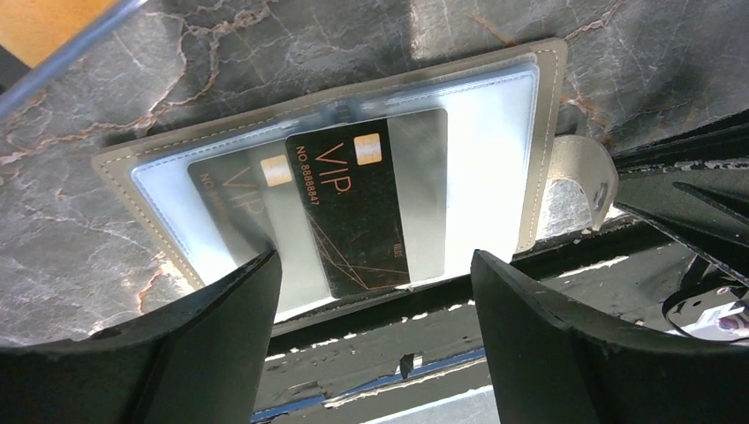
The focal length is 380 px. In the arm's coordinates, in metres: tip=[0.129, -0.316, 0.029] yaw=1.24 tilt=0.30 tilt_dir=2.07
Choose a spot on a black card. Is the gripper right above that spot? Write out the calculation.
Black card: pixel (339, 156)
Spot straight below the gripper: (370, 243)
Gap right in the image ≈ -0.010 m
Gap up in the image ≈ 0.041 m
Image right, in the arm's axes = (cos(yaw), sin(yaw)) = (cos(1.24), sin(1.24)) = (0.325, 0.946)
Image up, in the arm's axes = (-sin(yaw), cos(yaw)) = (-0.946, 0.325)
Move = gap right × image right + gap up × image up = -0.010 × (0.325, 0.946) + 0.041 × (-0.946, 0.325) = (-0.042, 0.004) m
Goal = tip + move = (0.129, -0.316) + (-0.042, 0.004) = (0.087, -0.312) m
Length of the move = √((-0.042)² + 0.004²) = 0.042 m
Lined up (within 0.02 m)? 0.042 ≥ 0.02, so no
